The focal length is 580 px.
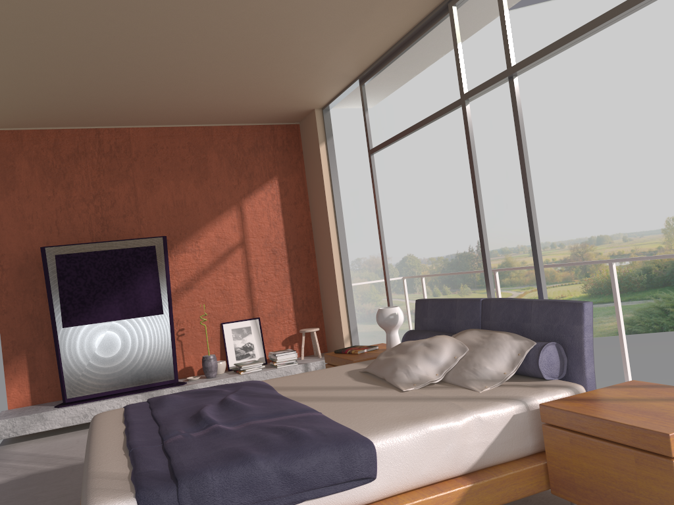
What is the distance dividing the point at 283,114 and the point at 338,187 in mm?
1086

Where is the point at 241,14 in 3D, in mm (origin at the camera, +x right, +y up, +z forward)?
(-683, 1709, 4192)

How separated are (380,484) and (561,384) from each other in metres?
1.06

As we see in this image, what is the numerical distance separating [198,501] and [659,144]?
2280 cm

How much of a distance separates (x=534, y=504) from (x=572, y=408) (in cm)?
74

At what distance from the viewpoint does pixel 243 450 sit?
222 cm

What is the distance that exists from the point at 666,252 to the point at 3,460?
21.6 m

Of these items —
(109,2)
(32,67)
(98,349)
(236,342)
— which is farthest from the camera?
(236,342)

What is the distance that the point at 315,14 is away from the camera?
434 cm

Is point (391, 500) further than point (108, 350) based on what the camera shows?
No

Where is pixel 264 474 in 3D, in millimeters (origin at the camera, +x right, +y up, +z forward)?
(-261, -803, 2110)

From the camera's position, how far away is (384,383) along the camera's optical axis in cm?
337

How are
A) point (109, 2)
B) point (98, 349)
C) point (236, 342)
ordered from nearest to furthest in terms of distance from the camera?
1. point (109, 2)
2. point (98, 349)
3. point (236, 342)

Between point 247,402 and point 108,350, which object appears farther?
point 108,350

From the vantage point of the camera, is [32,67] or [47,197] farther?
[47,197]

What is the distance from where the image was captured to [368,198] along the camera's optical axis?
947 inches

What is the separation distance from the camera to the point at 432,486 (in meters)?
2.42

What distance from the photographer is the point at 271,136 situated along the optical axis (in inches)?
282

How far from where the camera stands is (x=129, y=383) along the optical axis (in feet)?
19.3

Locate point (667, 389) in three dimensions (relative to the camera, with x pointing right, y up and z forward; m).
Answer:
(1.41, -0.59, 2.49)

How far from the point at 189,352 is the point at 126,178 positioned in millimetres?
2080

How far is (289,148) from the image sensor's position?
7.25 metres

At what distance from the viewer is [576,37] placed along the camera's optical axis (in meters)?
3.28
